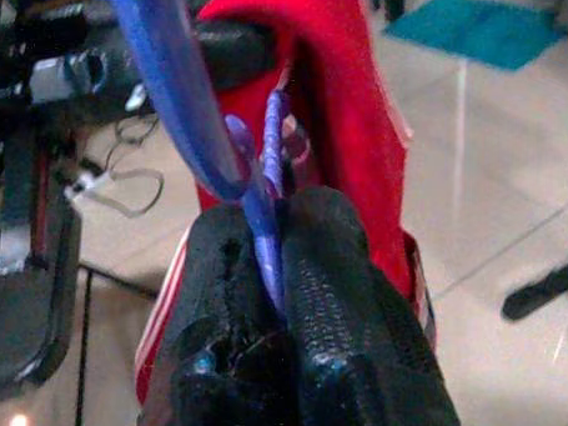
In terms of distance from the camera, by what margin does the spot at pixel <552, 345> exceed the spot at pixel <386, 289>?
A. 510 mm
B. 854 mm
B. 854 mm
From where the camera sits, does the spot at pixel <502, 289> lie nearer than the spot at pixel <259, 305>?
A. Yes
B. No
B. No
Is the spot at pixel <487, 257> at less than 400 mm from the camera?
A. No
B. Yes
A. No
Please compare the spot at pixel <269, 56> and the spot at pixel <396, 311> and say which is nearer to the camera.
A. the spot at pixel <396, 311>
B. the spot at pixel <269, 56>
A. the spot at pixel <396, 311>
